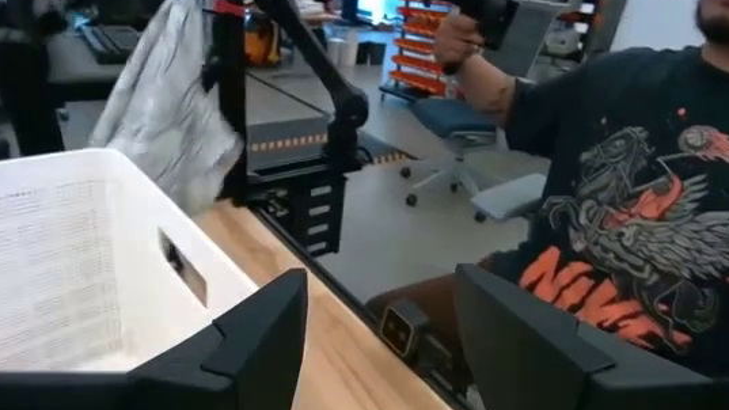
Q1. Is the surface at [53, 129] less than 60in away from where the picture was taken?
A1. Yep

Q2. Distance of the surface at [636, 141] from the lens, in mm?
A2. Around 602mm

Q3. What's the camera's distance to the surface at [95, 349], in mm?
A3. Around 418mm

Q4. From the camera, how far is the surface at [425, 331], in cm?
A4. Around 46.1cm

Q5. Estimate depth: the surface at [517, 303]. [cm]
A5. Around 8.1cm

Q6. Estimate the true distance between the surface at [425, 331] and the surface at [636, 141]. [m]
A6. Around 0.398m

